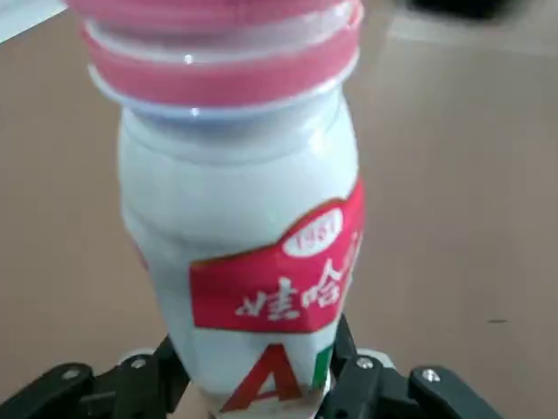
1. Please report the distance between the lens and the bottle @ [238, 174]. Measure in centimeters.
5.4
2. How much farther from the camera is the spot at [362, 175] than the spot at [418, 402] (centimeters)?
19.5
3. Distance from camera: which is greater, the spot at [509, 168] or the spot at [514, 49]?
spot at [514, 49]
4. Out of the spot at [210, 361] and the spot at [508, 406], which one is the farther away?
spot at [508, 406]
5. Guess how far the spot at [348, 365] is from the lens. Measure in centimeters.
10.5
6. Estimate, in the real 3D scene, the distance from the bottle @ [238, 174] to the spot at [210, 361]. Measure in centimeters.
5.7
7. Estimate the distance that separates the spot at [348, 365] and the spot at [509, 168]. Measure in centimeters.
26.3
